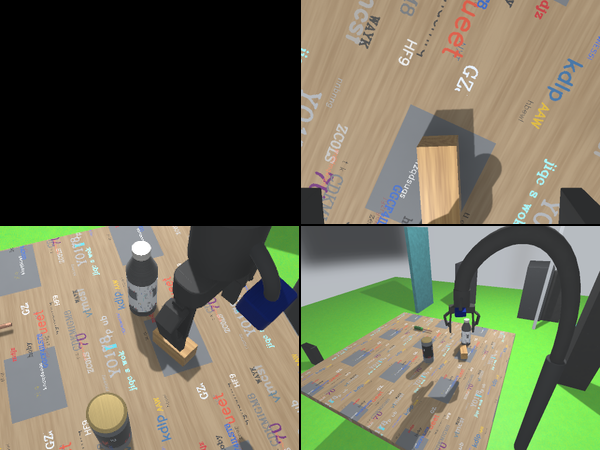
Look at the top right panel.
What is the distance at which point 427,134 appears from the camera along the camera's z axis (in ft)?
0.974

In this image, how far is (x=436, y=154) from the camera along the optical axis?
0.263 meters

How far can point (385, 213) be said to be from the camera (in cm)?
31.6

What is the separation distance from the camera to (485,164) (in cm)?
29.9

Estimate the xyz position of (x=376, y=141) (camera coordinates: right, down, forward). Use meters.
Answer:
(-0.074, 0.029, 0.302)

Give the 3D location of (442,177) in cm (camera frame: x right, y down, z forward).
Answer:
(-0.7, 5.8, 26.7)

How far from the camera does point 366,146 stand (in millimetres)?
304

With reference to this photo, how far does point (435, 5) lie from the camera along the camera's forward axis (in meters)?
0.273

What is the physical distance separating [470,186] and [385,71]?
0.463ft

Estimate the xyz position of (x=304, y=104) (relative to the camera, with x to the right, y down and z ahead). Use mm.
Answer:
(-142, -7, 299)

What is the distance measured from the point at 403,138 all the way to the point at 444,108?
0.051 m

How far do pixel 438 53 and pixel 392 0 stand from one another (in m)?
0.063

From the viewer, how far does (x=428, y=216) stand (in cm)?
27.5

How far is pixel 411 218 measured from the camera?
316 millimetres

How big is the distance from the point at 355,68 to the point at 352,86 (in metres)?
0.018

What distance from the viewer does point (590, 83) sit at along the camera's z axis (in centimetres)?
27.7

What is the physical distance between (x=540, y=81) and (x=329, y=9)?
0.207m
